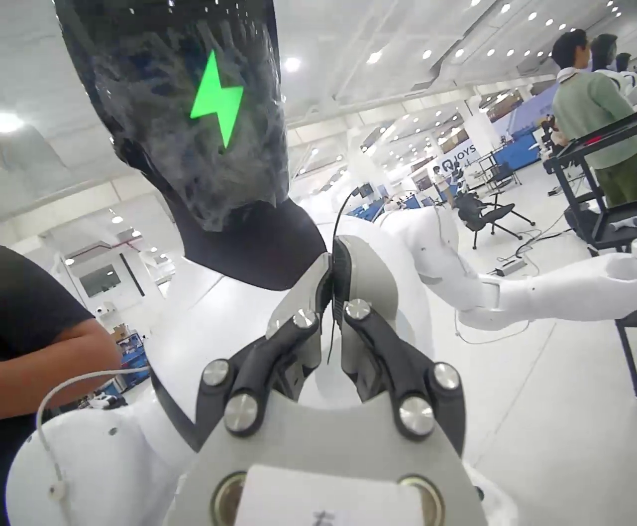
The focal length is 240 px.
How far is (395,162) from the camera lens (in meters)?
6.423

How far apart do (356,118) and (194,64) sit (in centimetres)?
607.9

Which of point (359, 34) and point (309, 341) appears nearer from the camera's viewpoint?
point (309, 341)

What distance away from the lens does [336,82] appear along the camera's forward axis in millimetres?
4487

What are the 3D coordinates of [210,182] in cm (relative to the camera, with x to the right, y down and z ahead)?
(-10.3, -6.1, 19.9)

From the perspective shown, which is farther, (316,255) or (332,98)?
(332,98)

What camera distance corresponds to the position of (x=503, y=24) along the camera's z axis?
436.2 cm

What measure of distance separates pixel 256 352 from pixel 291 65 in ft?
16.011

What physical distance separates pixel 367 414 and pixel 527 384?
1.903m

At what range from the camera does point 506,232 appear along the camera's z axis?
141.61 inches

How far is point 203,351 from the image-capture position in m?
0.192

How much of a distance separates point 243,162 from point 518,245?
12.404 ft

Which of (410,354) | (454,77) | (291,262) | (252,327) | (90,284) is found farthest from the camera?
(454,77)

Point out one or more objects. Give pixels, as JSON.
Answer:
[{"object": "plastic zip tie", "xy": [336, 217]}]

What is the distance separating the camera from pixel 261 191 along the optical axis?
0.227 metres

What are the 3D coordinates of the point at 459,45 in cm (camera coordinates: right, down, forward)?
(264.9, -435.6, 481.3)

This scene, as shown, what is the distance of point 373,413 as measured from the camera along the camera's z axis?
0.198 feet

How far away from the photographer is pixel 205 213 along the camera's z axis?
21.5 centimetres
